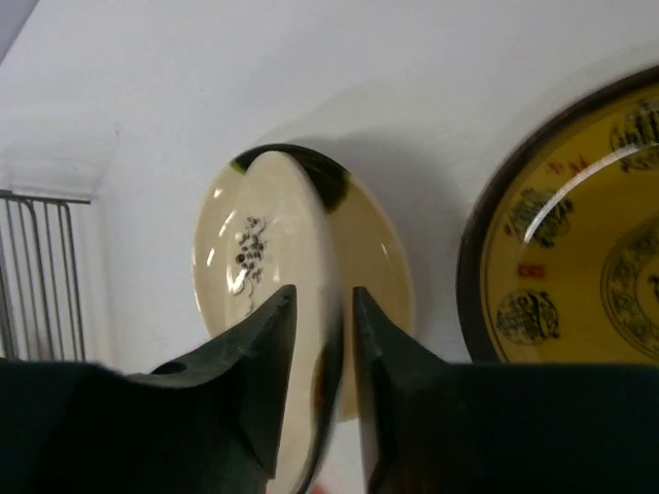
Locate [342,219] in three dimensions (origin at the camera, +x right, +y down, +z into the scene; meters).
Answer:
(0.002, -0.012, 0.193)

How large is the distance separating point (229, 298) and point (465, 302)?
132 mm

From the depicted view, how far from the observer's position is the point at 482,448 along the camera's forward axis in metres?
0.030

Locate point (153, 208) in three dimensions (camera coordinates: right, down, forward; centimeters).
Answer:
(-13.9, -2.7, 30.3)

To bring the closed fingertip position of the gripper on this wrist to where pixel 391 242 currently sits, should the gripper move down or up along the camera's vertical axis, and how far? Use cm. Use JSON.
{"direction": "up", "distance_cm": 2.0}

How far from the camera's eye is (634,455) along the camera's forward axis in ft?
0.097

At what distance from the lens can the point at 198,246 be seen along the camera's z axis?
0.247 metres

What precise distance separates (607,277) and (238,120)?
0.203 m

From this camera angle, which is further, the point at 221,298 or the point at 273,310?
the point at 221,298

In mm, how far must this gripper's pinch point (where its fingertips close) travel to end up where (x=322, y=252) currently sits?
25

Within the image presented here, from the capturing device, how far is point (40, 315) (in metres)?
0.454

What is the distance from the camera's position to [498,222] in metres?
0.155

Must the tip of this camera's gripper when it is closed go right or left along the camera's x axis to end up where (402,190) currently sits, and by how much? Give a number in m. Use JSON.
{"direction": "right", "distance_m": 0.035}

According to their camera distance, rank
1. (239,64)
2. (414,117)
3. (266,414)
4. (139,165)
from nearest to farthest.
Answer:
(266,414)
(414,117)
(239,64)
(139,165)

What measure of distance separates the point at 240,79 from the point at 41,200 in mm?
297

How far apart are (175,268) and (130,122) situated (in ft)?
0.384

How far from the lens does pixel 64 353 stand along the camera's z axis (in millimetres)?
432

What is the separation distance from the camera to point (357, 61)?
191mm

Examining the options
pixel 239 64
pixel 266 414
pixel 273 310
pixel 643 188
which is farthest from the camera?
pixel 239 64

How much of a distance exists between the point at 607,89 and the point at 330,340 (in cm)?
12.9

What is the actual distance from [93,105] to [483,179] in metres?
0.325

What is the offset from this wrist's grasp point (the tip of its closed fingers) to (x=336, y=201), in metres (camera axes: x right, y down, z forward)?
(0.005, -0.039, 0.044)

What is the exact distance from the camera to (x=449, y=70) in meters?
0.167

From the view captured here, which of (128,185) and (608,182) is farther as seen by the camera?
(128,185)

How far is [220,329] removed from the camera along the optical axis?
0.820ft

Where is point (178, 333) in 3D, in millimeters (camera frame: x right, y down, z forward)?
(-123, 69, 309)

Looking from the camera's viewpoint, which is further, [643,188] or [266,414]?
[643,188]
